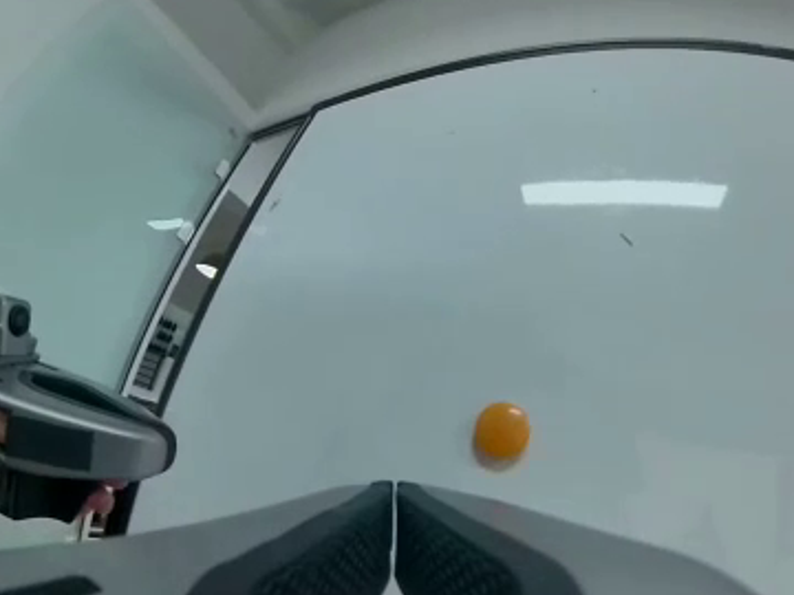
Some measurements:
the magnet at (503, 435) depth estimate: 17.4 cm.
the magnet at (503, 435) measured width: 3.1 cm.
